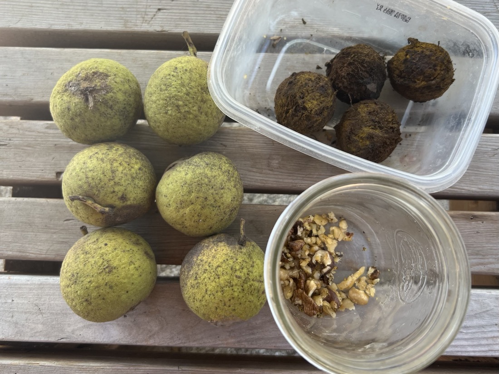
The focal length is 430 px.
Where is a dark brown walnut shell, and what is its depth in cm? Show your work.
Pixel: (420, 70)
Edges: (388, 69), (453, 73)
Span in pixels = sqrt((453 - 388)^2 + (73 - 69)^2) = 65 px
True span ≈ 4.5 cm
Depth = focal length * true span / span in pixels = 430 * 4.5 / 65 = 29.8 cm
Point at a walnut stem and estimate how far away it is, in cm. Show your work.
Pixel: (92, 204)
Edges: (70, 196), (113, 213)
Span in pixels = sqrt((113 - 70)^2 + (213 - 196)^2) = 46 px
True span ≈ 2.7 cm
Depth = focal length * true span / span in pixels = 430 * 2.7 / 46 = 25.2 cm
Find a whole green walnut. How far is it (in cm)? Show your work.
Pixel: (181, 101)
Edges: (184, 31), (186, 144)
Span in pixels = sqrt((186 - 184)^2 + (144 - 31)^2) = 113 px
True span ≈ 6.9 cm
Depth = focal length * true span / span in pixels = 430 * 6.9 / 113 = 26.3 cm
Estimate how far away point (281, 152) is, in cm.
31.7
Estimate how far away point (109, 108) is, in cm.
25.9
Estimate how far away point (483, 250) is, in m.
0.314
